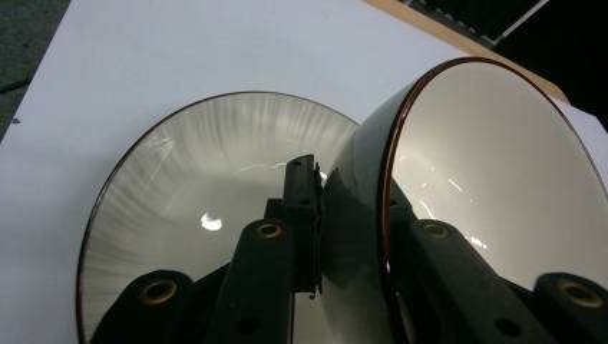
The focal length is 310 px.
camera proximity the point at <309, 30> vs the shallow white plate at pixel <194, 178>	the shallow white plate at pixel <194, 178>
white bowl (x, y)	<494, 172>
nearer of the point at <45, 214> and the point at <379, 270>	the point at <379, 270>
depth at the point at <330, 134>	19.6 centimetres
